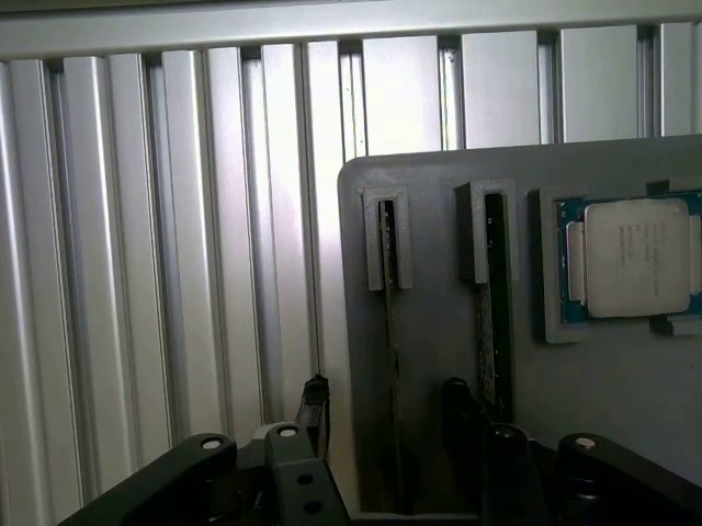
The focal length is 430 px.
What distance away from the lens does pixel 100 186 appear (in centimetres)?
17.2

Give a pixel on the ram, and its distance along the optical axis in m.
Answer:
(389,318), 0.162 m

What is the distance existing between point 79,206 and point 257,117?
3.16 inches

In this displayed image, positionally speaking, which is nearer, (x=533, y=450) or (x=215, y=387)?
(x=533, y=450)

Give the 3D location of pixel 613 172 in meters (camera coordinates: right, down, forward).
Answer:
(0.101, -0.037, 0.164)

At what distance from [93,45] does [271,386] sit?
15.4 centimetres

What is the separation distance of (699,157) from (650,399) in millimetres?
96

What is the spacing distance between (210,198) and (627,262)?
159 mm

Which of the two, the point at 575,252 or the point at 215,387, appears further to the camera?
the point at 215,387

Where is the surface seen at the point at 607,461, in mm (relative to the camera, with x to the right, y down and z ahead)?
(53, 40, 89)

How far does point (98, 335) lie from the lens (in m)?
0.175

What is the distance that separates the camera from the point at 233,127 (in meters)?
0.171

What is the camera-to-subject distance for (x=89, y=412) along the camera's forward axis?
0.177m

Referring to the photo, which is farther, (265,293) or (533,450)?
(265,293)

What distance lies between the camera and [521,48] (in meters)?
0.168

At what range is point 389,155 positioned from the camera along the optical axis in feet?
0.548

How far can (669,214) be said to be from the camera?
0.153 meters

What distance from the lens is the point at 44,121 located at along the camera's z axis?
172mm
